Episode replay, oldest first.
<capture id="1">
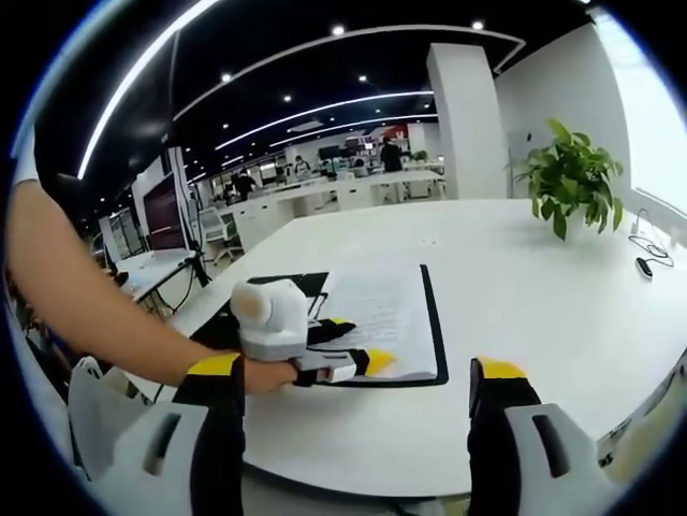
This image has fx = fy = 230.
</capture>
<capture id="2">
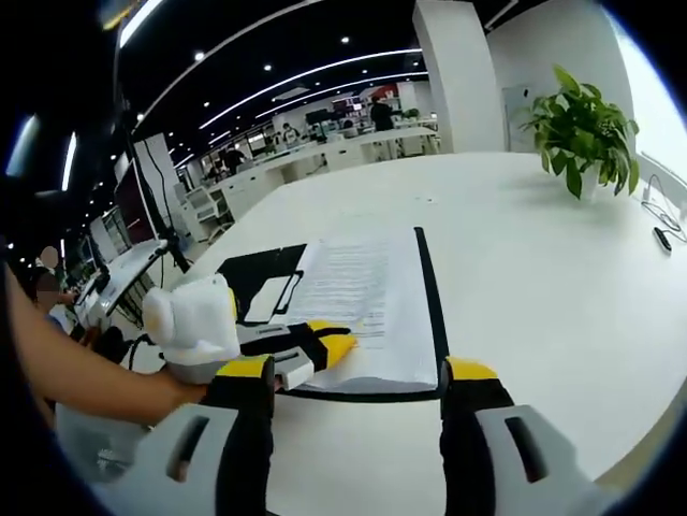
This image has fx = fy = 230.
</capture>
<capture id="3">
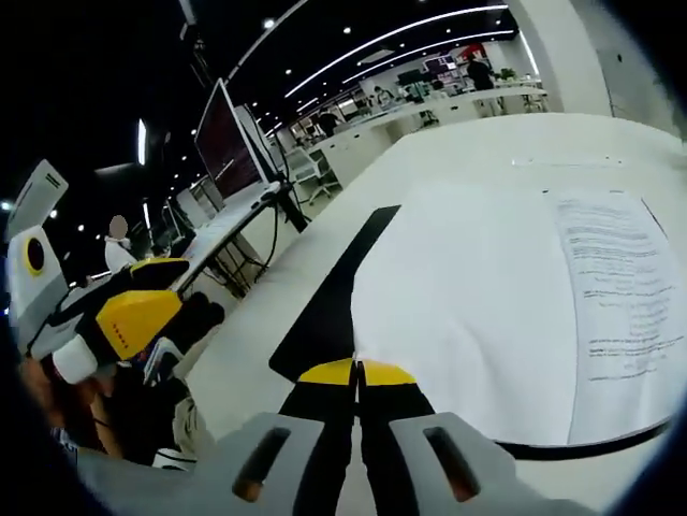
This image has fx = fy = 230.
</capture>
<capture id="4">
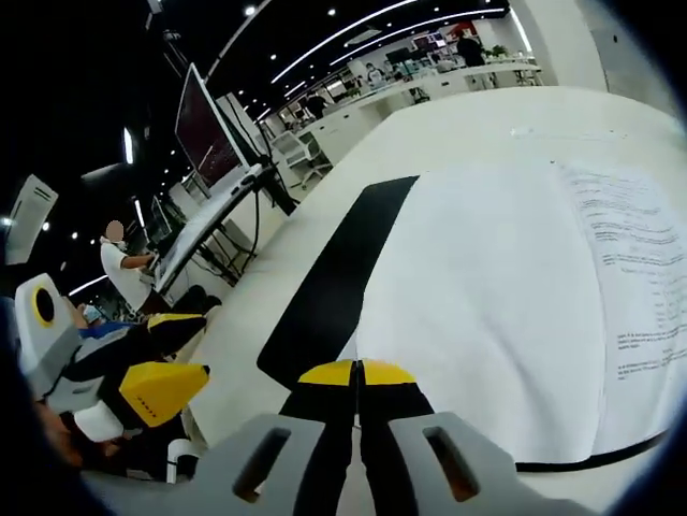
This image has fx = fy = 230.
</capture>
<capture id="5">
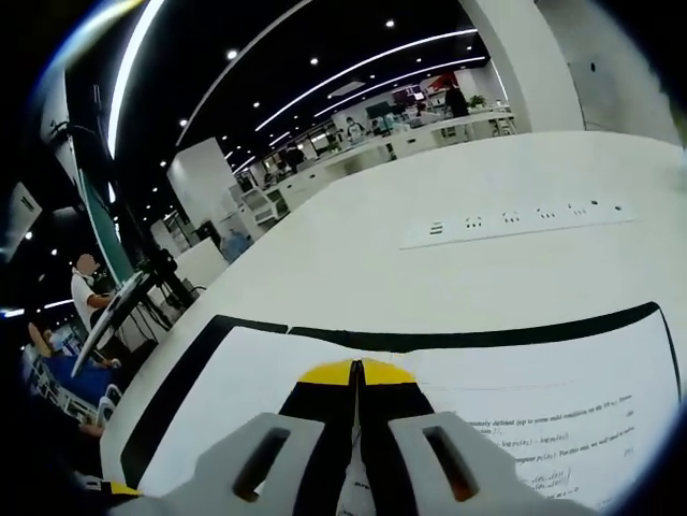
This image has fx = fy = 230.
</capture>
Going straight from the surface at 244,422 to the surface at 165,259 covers 491 millimeters.
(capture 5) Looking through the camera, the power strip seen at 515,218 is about 183 millimeters away.
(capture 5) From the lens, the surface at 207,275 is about 1661 millimeters away.
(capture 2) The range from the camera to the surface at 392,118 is 3894 millimeters.
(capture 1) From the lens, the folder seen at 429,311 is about 361 millimeters away.
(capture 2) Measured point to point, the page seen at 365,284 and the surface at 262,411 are 254 millimeters apart.
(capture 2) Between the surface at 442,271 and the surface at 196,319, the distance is 297 millimeters.
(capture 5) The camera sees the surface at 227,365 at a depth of 179 millimeters.
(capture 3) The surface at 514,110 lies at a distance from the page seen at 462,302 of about 4921 millimeters.
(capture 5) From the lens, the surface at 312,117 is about 4977 millimeters away.
